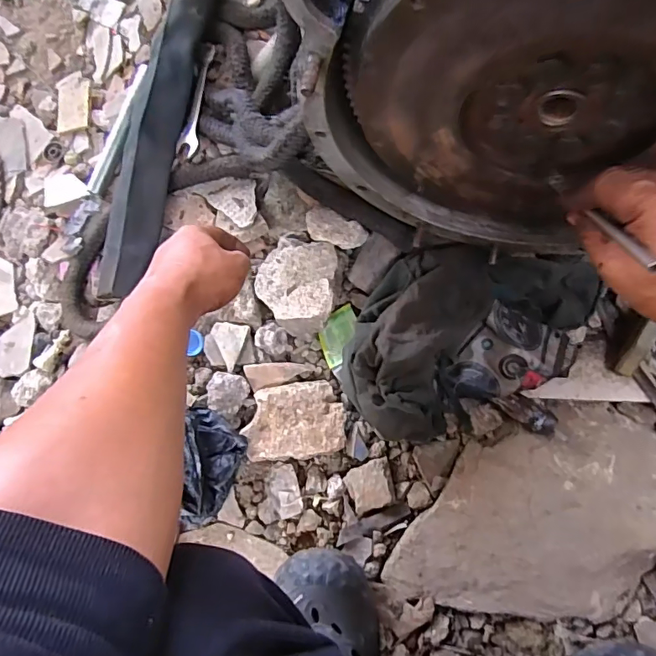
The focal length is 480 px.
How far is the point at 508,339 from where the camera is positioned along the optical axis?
511 mm

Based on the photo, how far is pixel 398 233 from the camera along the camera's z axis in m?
0.525

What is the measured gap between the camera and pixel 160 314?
28.8cm

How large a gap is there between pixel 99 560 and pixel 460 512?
1.418 ft

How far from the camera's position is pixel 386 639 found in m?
0.527

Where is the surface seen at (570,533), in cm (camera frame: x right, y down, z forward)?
(25.6, 21.8, 50.8)

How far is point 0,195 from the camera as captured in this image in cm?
66.5

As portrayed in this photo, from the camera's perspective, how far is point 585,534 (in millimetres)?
506

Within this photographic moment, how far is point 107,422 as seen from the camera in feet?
0.696

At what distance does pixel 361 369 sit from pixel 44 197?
48.7 centimetres

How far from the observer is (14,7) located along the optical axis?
2.290 ft

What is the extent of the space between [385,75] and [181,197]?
37.4cm

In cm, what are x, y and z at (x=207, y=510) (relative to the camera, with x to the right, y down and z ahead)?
(-14.1, 21.4, 56.4)

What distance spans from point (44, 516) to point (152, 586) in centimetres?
4.8

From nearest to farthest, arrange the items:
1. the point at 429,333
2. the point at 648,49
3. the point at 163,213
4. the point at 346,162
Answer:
1. the point at 648,49
2. the point at 346,162
3. the point at 429,333
4. the point at 163,213

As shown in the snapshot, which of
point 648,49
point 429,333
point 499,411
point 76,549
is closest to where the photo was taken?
point 76,549

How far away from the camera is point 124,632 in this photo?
0.538 feet

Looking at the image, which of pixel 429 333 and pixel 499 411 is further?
pixel 499 411

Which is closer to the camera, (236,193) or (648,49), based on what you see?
(648,49)

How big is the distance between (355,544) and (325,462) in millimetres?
95

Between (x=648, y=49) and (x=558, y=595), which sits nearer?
(x=648, y=49)

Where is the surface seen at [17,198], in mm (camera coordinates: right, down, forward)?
(-429, -179, 664)

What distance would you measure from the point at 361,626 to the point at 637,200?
46.4 cm
